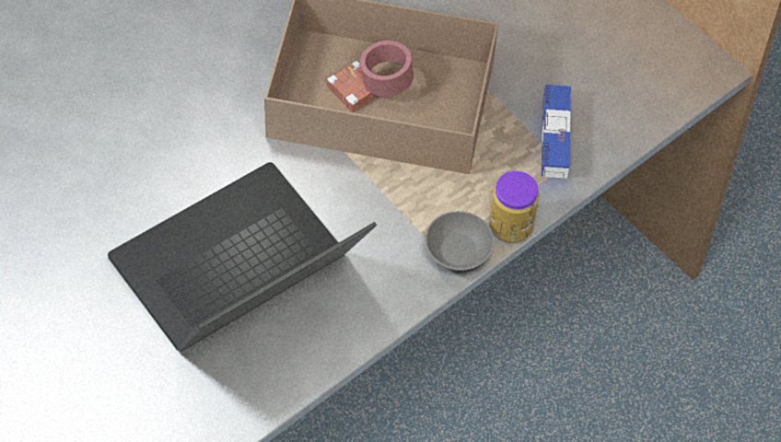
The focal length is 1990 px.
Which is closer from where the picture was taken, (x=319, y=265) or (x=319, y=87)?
(x=319, y=265)

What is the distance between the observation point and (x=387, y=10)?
3674 millimetres

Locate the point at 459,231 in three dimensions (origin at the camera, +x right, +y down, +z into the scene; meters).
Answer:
(0.122, 0.019, 3.536)

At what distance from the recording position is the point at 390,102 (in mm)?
3688

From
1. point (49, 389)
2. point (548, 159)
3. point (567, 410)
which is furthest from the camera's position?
point (567, 410)

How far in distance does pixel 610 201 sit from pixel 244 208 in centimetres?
119.7

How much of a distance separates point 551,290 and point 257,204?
101.4 centimetres

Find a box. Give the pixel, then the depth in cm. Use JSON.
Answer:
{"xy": [350, 87], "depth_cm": 367.1}

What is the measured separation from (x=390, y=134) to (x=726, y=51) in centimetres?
69.7

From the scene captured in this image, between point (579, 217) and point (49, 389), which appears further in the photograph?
point (579, 217)

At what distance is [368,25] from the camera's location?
3.722 m

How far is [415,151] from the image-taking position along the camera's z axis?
3.583 metres

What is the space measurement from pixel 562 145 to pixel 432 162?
0.779 feet

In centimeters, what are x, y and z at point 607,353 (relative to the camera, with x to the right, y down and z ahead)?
(46.6, 28.4, 427.2)

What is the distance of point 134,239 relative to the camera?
11.478ft

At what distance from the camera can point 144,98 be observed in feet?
12.070

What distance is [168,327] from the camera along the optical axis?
340.6 centimetres

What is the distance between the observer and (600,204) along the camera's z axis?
447.8 centimetres

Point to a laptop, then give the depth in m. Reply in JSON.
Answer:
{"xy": [227, 255], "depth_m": 3.486}
